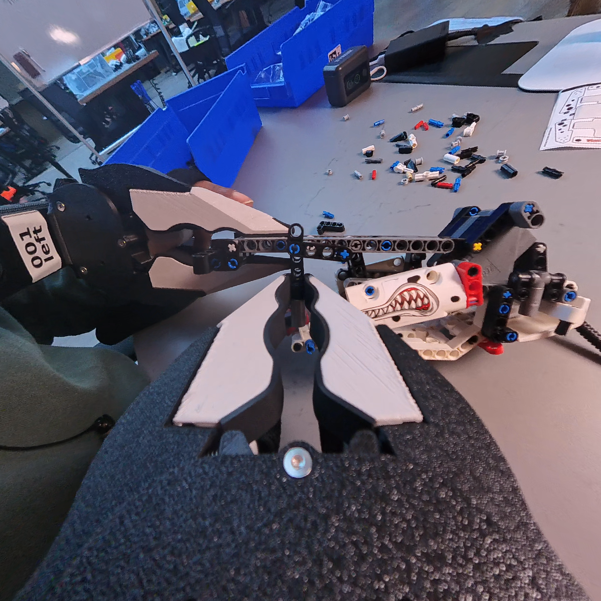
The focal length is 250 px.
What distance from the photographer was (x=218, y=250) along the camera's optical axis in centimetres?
14.6

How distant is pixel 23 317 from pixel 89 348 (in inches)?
3.42

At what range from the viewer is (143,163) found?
50.5 centimetres

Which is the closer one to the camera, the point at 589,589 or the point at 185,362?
the point at 185,362

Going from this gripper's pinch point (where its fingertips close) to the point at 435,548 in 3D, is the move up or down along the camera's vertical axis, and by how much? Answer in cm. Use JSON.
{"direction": "down", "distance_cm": 5.5}

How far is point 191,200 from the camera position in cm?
15.1

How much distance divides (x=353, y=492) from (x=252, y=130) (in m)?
0.615

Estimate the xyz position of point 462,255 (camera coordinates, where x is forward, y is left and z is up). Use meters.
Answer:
(0.142, -0.091, 0.025)

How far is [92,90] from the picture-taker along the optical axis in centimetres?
199.4

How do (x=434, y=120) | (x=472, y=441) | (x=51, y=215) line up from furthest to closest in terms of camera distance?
1. (x=434, y=120)
2. (x=51, y=215)
3. (x=472, y=441)

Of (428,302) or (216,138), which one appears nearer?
(428,302)

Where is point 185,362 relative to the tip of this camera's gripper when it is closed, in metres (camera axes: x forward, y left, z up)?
(-0.073, 0.036, -0.034)

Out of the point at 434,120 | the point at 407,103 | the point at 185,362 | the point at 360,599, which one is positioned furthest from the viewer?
the point at 407,103

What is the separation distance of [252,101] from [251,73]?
7.73 inches

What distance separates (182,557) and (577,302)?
0.193m

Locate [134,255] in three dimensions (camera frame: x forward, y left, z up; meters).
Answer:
(0.175, 0.115, 0.031)

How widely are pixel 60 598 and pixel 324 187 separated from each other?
1.245 ft

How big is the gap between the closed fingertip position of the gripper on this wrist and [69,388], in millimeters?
205

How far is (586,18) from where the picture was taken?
0.350 m

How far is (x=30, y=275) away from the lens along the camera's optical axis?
0.152 m

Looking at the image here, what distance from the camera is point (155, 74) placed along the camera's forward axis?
223.0cm

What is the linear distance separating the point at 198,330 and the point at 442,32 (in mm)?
618

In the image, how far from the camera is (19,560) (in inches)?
5.05

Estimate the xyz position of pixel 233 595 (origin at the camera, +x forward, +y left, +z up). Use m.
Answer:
(0.037, 0.010, -0.043)

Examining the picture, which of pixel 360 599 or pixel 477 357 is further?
pixel 477 357

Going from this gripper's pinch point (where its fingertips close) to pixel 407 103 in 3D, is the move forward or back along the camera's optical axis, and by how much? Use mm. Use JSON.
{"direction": "forward", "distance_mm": 241}

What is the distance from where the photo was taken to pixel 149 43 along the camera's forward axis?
2.108m
